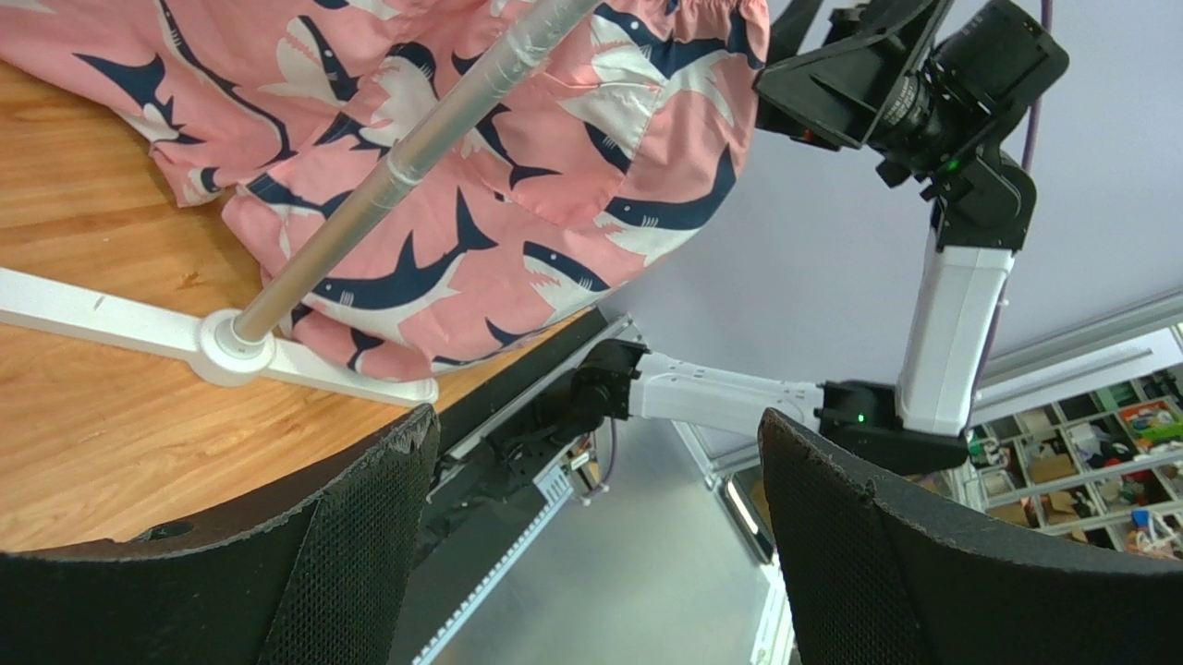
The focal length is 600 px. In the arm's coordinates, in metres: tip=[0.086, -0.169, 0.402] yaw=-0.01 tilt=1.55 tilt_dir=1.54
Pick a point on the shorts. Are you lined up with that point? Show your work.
Shorts: at (529, 181)
Where the gripper would land if it went straight down: (118, 637)
Offset right in the picture: about 0.064 m
Offset up in the picture: about 0.271 m
Picture right, in the arm's axes = (cos(yaw), sin(yaw)) = (cos(-0.01), sin(-0.01)) = (1.000, -0.010)
Picture up, in the arm's axes = (-sin(yaw), cos(yaw)) = (0.010, 1.000)
Move = offset right * picture right + offset up * picture up = 0.064 * (1.000, -0.010) + 0.271 * (0.010, 1.000) = (0.067, 0.270) m
Goal = tip + move = (0.086, -0.169) + (0.067, 0.270) = (0.153, 0.101) m
Distance to move = sqrt(0.067^2 + 0.270^2) = 0.278 m
Lined up (within 0.02 m)? 0.278 >= 0.02, so no
